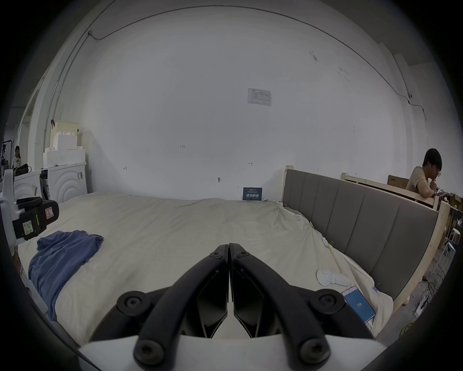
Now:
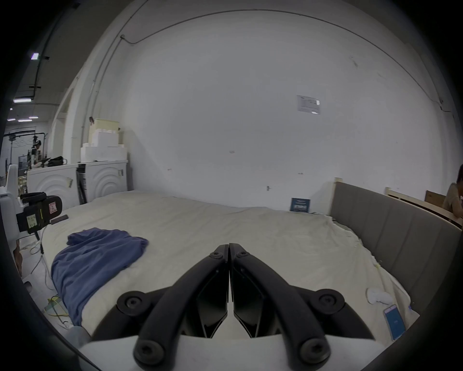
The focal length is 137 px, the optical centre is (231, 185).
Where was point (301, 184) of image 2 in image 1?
[251, 173]
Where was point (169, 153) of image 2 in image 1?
[124, 151]
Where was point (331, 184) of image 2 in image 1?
[282, 172]
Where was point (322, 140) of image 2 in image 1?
[272, 131]
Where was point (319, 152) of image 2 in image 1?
[268, 142]
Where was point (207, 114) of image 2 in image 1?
[158, 110]
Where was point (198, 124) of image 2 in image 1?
[150, 120]
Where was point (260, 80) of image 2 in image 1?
[211, 75]
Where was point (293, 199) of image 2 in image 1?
[245, 189]
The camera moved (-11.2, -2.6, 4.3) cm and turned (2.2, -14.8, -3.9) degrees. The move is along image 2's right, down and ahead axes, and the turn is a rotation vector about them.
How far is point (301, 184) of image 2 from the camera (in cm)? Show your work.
Match in image 1: (251, 173)
Lens distortion: too large to triangulate
Estimated depth ~ 108.8 cm
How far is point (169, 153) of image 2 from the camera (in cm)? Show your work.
Match in image 1: (124, 151)
Lens distortion: too large to triangulate
Estimated depth ~ 128.8 cm
